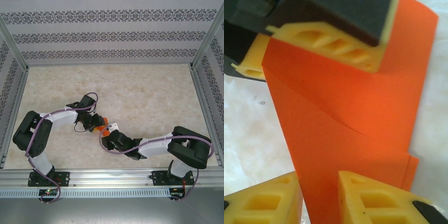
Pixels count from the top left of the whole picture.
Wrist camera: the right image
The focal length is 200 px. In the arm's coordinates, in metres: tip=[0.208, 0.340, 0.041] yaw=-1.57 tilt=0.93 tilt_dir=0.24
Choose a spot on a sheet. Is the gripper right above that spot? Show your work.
Sheet: pixel (360, 109)
Going straight down, the gripper lands at: (324, 180)
Gap right in the image ≈ 0.020 m
Gap up in the image ≈ 0.043 m
Image right, in the arm's axes = (cos(yaw), sin(yaw)) = (cos(-1.57), sin(-1.57)) = (0.001, -1.000)
Image up, in the arm's axes = (-sin(yaw), cos(yaw)) = (1.000, 0.001)
Move = gap right * image right + gap up * image up = 0.020 * (0.001, -1.000) + 0.043 * (1.000, 0.001) = (0.043, -0.020) m
Goal = tip + move = (0.208, 0.340) + (0.043, -0.020) = (0.251, 0.320) m
Distance to move = sqrt(0.043^2 + (-0.020)^2) = 0.047 m
Lined up (within 0.02 m)? 0.047 >= 0.02, so no
